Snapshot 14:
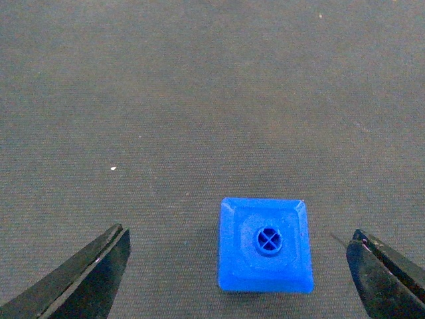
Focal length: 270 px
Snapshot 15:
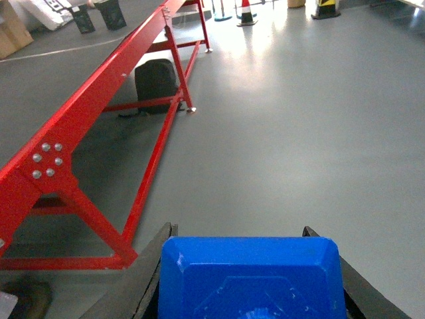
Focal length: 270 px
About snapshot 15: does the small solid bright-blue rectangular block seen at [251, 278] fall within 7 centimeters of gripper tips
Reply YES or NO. YES
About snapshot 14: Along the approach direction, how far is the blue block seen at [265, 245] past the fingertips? ~1.6 centimeters
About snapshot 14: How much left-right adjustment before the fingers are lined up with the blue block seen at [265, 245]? right: 1.4 centimeters
